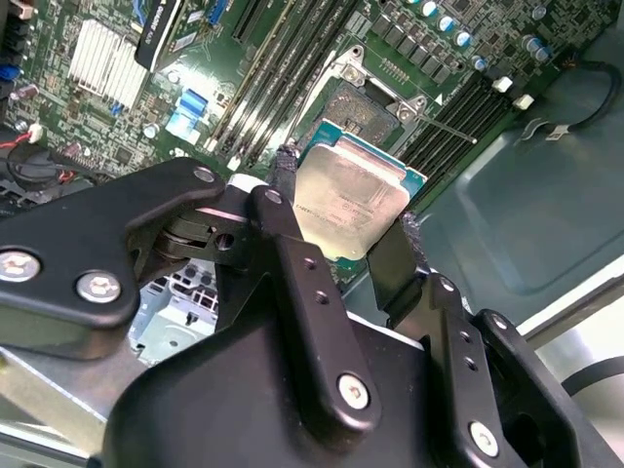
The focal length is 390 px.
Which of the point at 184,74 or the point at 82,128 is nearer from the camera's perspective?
the point at 184,74

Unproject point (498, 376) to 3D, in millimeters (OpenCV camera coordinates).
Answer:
(50, 39, 103)

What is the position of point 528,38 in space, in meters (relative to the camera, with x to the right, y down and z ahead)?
(0.137, -0.122, 0.240)

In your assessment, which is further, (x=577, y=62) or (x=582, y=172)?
(x=577, y=62)

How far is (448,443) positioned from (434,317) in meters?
0.040

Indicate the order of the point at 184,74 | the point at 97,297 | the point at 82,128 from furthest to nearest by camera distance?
the point at 82,128, the point at 184,74, the point at 97,297

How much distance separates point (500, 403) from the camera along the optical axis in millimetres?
99

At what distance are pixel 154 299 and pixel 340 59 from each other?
0.242 m

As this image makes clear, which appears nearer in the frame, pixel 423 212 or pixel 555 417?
pixel 555 417

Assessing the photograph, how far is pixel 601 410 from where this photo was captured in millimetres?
295

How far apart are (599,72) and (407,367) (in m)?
0.239

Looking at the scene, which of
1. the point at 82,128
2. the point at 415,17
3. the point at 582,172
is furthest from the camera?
the point at 82,128

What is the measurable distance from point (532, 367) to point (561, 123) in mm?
196

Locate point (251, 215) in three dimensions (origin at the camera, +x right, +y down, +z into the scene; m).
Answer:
(-0.016, -0.004, 0.105)

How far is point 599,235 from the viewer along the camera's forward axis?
0.578ft

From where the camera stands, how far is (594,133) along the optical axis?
211 millimetres

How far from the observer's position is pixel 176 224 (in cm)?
9.8

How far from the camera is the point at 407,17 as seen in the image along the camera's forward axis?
236 millimetres

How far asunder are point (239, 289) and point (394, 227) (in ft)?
0.241

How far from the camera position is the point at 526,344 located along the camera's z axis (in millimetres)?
108

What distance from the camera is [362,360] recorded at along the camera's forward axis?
6.8 cm

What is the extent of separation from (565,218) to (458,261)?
0.229 ft

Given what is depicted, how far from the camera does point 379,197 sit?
0.467ft
